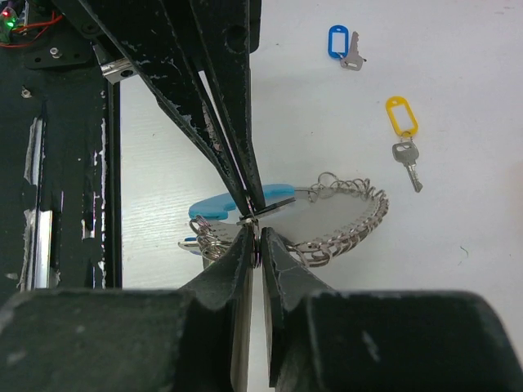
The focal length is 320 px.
i wonder if the yellow-tagged key at (402, 118) is wider than 0.01 meters
Answer yes or no.
Answer:
Yes
How far is the yellow-tagged key at (402, 118) from me, looking through this camera? Round it.
Answer:
0.33 meters
